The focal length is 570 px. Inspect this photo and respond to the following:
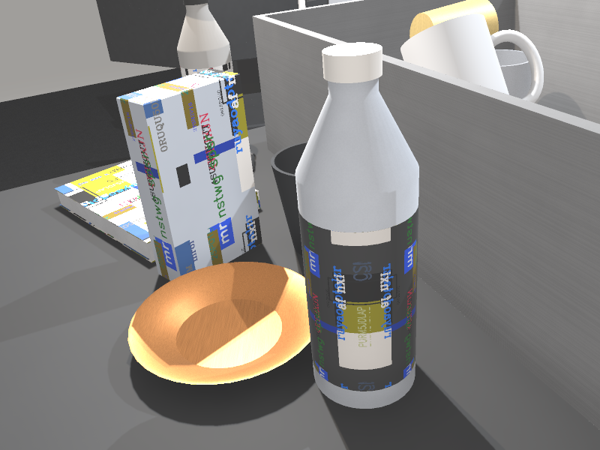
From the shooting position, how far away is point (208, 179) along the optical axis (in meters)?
0.48

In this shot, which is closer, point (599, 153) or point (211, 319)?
point (599, 153)

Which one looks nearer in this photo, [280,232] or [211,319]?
[211,319]

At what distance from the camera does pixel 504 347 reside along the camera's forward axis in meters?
0.40

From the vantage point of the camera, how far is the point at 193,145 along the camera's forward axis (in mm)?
457

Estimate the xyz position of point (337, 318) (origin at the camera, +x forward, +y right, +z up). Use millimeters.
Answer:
(330, 21, -54)

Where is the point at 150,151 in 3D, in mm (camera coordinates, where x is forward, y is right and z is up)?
(434, -113, 56)

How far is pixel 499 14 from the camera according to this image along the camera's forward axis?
81.6cm

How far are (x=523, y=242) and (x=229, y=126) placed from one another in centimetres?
25.2

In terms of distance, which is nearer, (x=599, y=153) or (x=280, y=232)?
(x=599, y=153)

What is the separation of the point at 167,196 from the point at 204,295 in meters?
0.09

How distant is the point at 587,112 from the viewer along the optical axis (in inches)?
29.55

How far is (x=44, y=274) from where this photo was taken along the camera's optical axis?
20.94 inches

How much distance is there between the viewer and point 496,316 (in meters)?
0.40

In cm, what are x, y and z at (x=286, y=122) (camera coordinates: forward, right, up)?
(67.5, -1.6, 12.1)

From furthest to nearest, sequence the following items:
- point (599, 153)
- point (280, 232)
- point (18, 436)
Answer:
point (280, 232)
point (18, 436)
point (599, 153)

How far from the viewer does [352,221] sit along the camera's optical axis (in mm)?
295

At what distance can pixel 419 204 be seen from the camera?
0.45m

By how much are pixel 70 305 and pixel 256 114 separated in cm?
174.1

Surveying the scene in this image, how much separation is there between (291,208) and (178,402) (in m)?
0.19

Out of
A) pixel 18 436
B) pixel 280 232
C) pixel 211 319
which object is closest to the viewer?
pixel 18 436

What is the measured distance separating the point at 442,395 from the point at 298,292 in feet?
0.45

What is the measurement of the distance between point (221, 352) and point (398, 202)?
0.618ft
